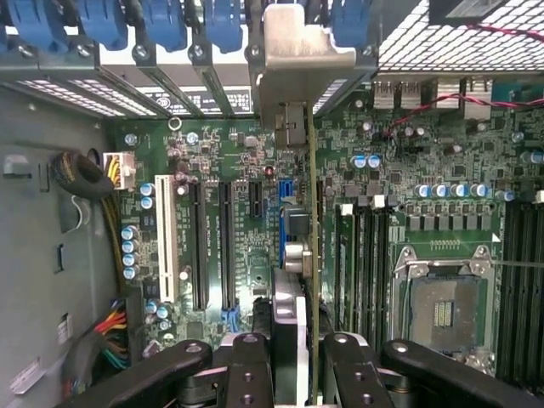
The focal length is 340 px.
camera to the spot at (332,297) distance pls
It's 9 inches away.

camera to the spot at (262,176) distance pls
It's 9 inches away.

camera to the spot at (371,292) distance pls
It's 9 inches away.

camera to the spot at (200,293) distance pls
It's 9 inches away.

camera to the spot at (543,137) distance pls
It's 9 inches away.

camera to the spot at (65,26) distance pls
It's 4 inches away.

